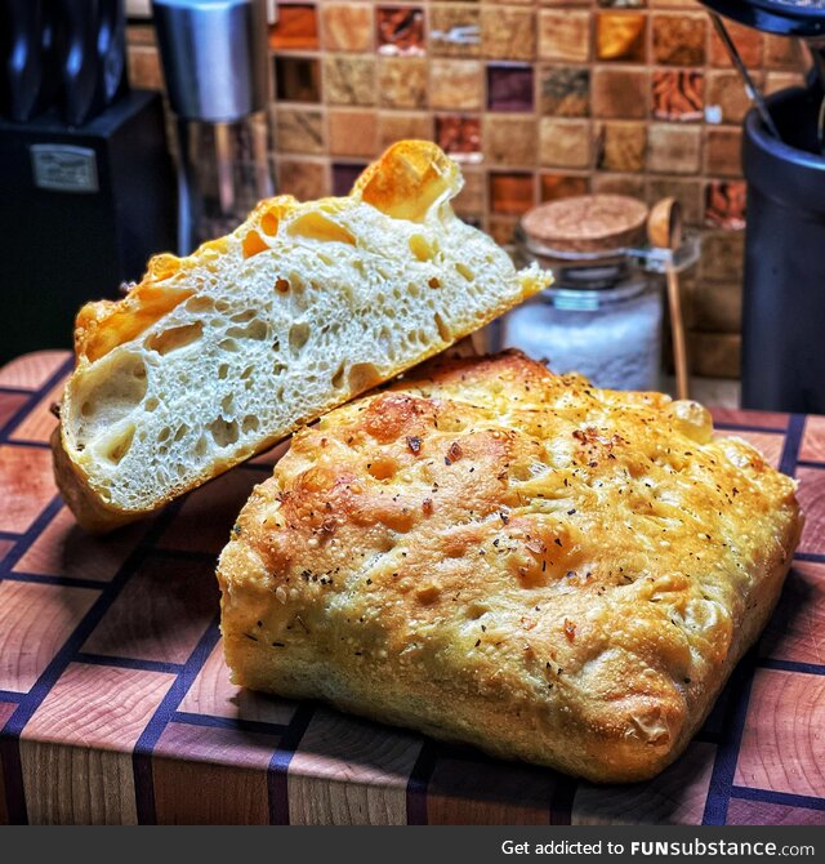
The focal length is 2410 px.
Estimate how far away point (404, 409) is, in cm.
90.6
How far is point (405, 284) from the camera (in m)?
0.946
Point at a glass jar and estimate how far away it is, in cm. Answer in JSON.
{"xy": [591, 319], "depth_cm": 111.3}
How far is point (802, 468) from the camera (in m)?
0.997
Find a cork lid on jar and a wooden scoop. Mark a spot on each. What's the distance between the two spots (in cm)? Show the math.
Cork lid on jar: at (587, 223), depth: about 110.5 cm
Wooden scoop: at (670, 240), depth: about 110.4 cm
Offset across the image: about 3.9 cm
Depth offset = 110.5 - 110.4 = 0.1 cm
Distance = sqrt(offset across the image^2 + depth offset^2) = sqrt(3.9^2 + 0.1^2) = 3.9 cm
